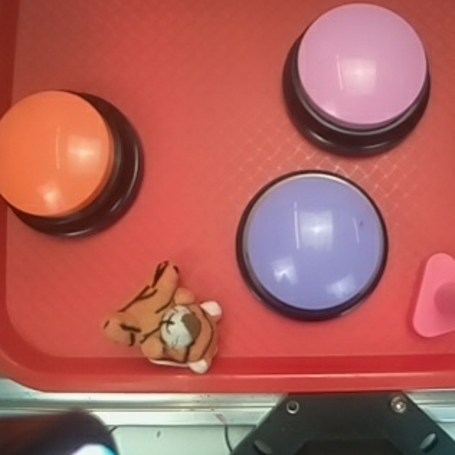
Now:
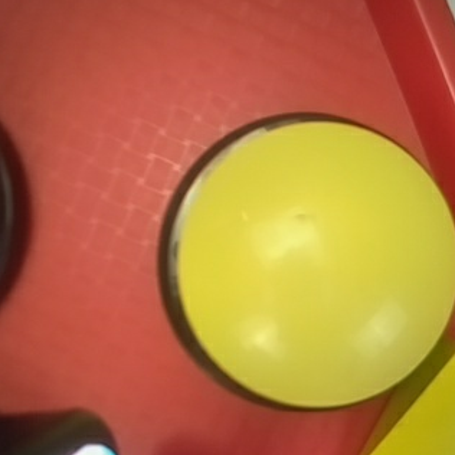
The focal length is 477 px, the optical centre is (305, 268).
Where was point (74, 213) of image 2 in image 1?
[440, 124]
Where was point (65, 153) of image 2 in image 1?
[446, 96]
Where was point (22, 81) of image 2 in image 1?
[438, 57]
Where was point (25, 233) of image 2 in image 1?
[415, 124]
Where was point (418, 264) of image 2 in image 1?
out of view
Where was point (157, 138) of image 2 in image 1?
out of view
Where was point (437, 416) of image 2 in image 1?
out of view
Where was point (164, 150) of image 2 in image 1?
out of view
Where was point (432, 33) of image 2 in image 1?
out of view
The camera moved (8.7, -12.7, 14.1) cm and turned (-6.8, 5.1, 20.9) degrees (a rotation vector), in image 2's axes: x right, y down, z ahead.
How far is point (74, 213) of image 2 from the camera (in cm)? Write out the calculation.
Same point in image 1: (440, 124)
Lens distortion: small
Without the rotation = (440, 124) rotated by (6.8, -5.1, -20.9) degrees = (329, 31)
Disparity in x = 329 - 74 = 255 px
Pixels from centre = 329 - 305 = 24 px
Depth = (focal length · move right - pixels from centre · move ahead) / disparity = (477 · 8.7 - 24 · 14.1) / 255 = (4149.9 - 338.4) / 255 = 3811.5 / 255 = 14.9 cm
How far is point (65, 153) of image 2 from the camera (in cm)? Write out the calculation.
Same point in image 1: (446, 96)
Lens distortion: too large to triangulate
Depth ≈ 14.3 cm
